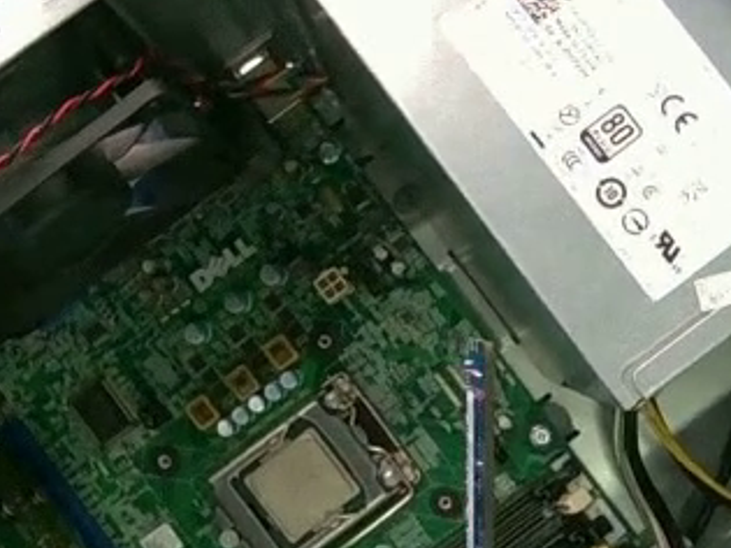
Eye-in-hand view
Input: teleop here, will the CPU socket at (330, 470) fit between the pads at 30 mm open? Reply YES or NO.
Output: NO
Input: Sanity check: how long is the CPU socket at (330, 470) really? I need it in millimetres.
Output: 66 mm
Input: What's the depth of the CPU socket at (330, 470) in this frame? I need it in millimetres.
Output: 338 mm
